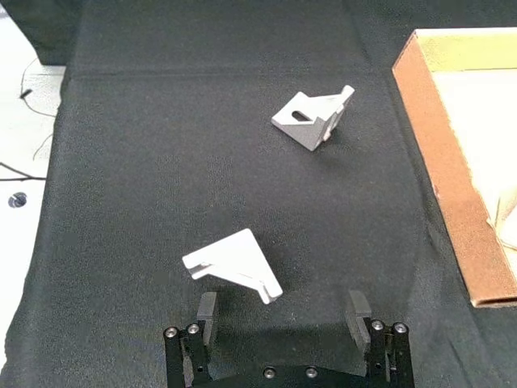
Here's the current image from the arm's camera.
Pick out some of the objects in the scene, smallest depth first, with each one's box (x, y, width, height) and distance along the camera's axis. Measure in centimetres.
1. silver metal corner bracket: [271, 86, 84, 65], 21.4 cm
2. brown cardboard box: [393, 28, 124, 279], 27.3 cm

